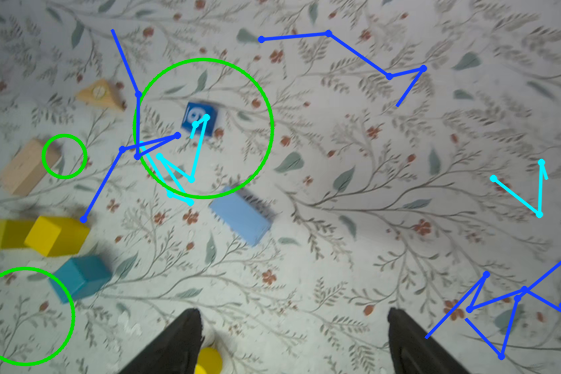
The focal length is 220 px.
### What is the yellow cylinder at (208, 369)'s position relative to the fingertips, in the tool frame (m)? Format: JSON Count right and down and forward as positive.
{"right_m": -0.075, "down_m": 0.129, "forward_m": 0.050}

